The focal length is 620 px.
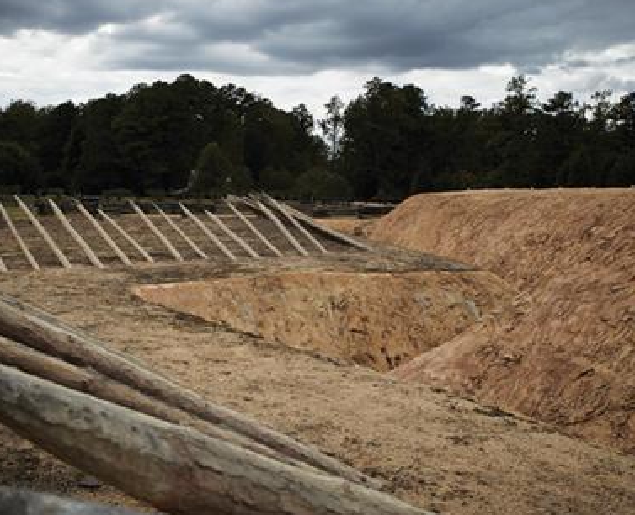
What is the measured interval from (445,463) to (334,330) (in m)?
7.73

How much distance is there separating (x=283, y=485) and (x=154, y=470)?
0.45 meters

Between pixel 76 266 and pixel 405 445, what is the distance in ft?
33.8

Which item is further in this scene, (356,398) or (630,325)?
(630,325)

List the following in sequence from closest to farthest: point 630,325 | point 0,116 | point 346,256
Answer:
point 630,325 → point 346,256 → point 0,116

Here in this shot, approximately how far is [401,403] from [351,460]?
176 centimetres

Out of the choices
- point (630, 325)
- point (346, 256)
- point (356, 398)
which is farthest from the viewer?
point (346, 256)

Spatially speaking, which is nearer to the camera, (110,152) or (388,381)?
(388,381)

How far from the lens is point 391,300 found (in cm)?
1353

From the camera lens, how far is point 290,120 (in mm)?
77273

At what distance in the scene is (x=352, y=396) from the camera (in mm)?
6461

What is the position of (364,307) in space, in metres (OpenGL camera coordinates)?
(0.97, -1.06, -13.19)

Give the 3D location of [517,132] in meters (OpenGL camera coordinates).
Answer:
(18.96, 11.82, -63.05)

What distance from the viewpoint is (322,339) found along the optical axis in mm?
12319

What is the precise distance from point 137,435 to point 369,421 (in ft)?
13.8

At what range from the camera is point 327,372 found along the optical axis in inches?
287

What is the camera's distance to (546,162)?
167ft

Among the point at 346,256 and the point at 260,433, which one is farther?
the point at 346,256

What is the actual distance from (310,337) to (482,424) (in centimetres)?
634

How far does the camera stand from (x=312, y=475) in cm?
220

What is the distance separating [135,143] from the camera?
4952 cm

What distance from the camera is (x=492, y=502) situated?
437 cm

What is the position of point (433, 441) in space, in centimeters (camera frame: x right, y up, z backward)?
(101, -162, -546)
